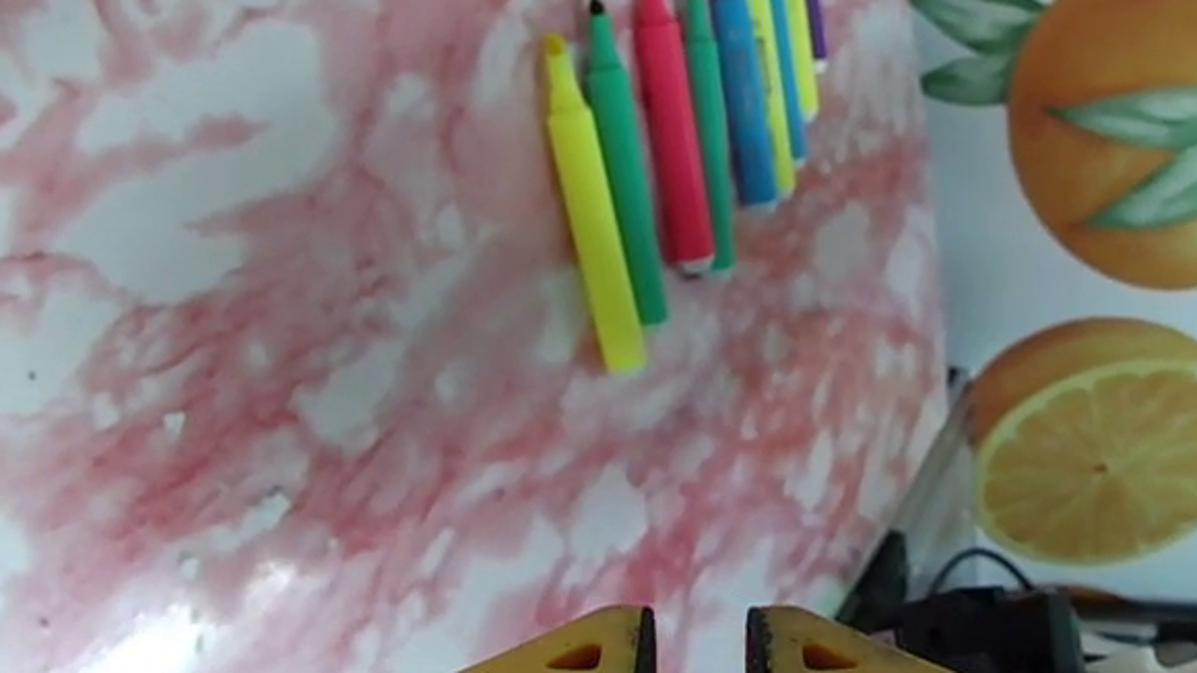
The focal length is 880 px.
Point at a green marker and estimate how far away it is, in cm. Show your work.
Pixel: (607, 77)
Endpoints: (590, 6), (662, 320)
Apparent size = sqrt((662 - 590)**2 + (320 - 6)**2) = 322 px
Real size ~ 11.6 cm
Depth = focal length * real size / apparent size = 880 * 11.6 / 322 = 31.7 cm
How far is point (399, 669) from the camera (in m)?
0.226
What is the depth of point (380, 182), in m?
0.231
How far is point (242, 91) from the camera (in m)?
0.192
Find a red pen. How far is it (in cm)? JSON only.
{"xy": [677, 162], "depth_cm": 33.8}
